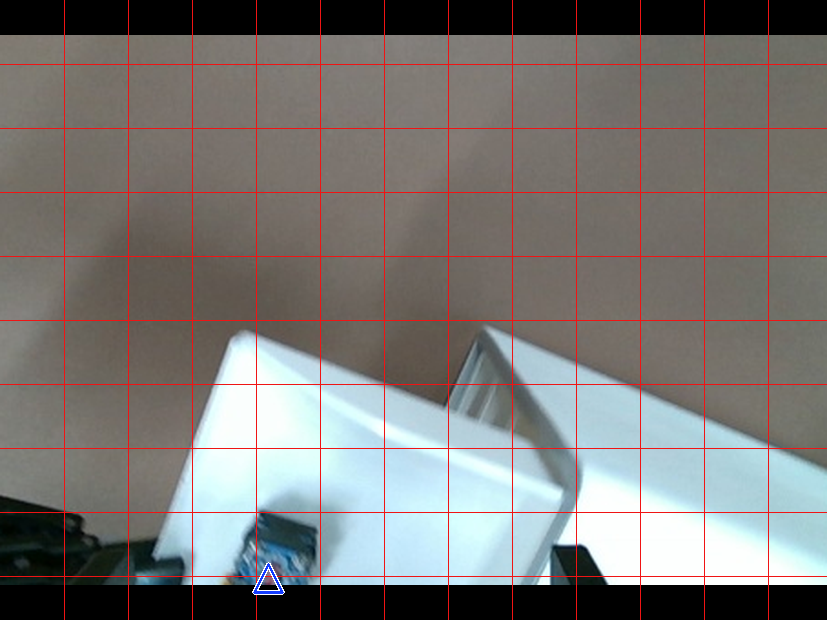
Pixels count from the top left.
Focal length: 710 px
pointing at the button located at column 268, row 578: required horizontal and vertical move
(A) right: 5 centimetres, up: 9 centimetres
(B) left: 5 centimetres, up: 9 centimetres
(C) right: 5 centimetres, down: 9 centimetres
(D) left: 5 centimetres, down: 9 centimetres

(D) left: 5 centimetres, down: 9 centimetres

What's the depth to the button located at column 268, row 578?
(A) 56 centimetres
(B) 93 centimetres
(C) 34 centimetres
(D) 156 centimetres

(C) 34 centimetres

